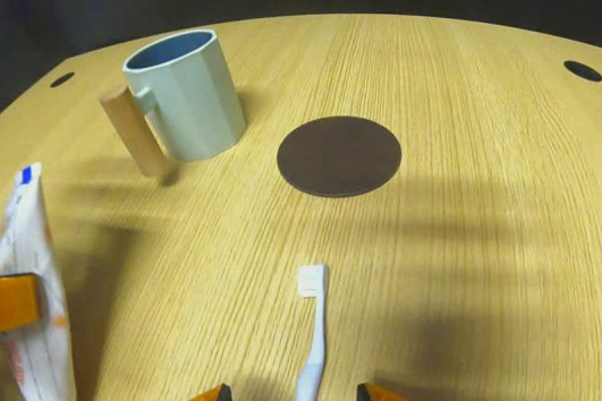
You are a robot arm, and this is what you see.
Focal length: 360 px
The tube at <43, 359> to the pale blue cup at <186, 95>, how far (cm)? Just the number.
20.7
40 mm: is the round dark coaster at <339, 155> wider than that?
Yes
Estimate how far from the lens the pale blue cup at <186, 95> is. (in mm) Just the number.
226
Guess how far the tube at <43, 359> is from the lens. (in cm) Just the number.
14.6
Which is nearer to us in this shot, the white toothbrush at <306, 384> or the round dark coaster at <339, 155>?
white toothbrush
